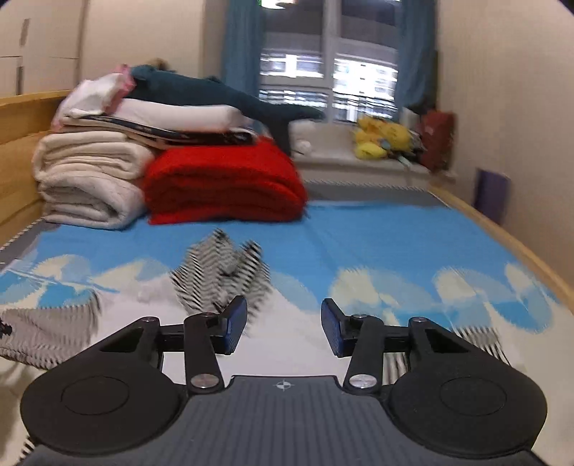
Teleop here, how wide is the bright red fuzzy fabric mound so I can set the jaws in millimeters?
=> about 247 mm
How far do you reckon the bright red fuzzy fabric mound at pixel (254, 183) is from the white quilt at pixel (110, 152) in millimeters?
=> about 562 mm
